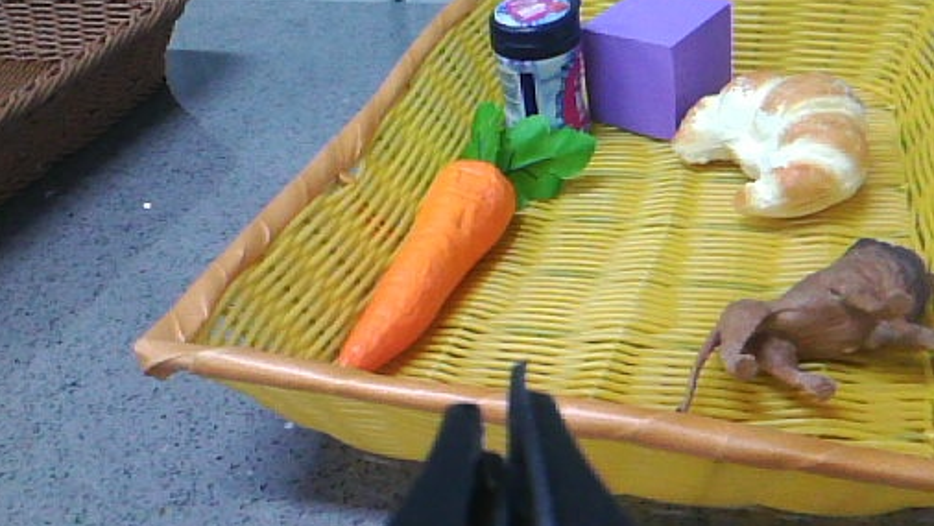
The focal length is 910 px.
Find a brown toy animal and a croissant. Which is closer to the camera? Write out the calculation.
Brown toy animal: pixel (862, 301), depth ≈ 33.0 cm
Croissant: pixel (792, 130), depth ≈ 43.1 cm
Comparison: 33.0 < 43.1
Closer to the camera: brown toy animal
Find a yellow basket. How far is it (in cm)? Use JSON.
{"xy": [608, 283], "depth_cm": 40.8}
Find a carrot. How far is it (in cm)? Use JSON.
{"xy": [514, 167], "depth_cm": 46.2}
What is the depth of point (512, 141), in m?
0.462
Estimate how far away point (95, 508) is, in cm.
33.0
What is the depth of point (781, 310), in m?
0.339
